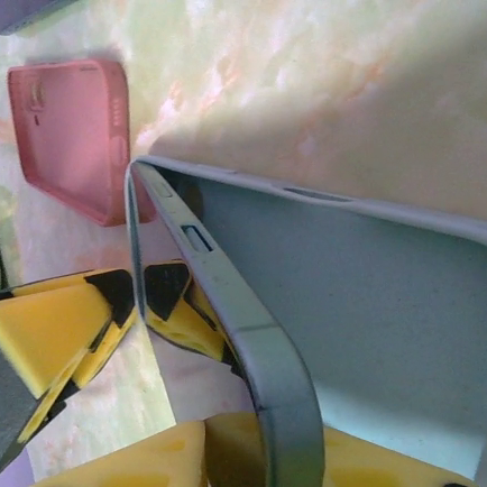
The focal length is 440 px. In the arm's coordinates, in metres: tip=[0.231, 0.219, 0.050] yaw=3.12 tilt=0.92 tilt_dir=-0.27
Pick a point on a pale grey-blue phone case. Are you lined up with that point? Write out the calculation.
Pale grey-blue phone case: pixel (385, 292)
Where the gripper would land, going straight down: (365, 381)
Error right in the image ≈ 0.005 m
Error up in the image ≈ 0.026 m
Image right, in the arm's axes = (cos(yaw), sin(yaw)) = (cos(3.12), sin(3.12)) = (-1.000, 0.022)
Image up, in the arm's axes = (-sin(yaw), cos(yaw)) = (-0.022, -1.000)
Move = error right * image right + error up * image up = 0.005 * (-1.000, 0.022) + 0.026 * (-0.022, -1.000) = (-0.006, -0.026) m
Goal = tip + move = (0.231, 0.219) + (-0.006, -0.026) = (0.225, 0.193) m
Length of the move = sqrt((-0.006)^2 + (-0.026)^2) = 0.027 m
Lined up (within 0.02 m)? 0.027 >= 0.02, so no
